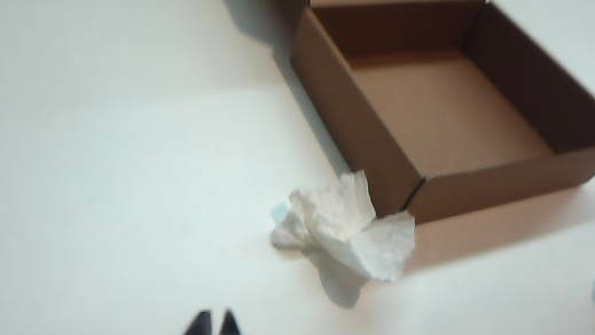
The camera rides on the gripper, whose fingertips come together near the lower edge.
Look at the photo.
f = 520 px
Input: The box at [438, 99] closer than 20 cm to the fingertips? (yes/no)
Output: no
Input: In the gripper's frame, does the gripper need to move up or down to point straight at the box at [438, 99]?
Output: down
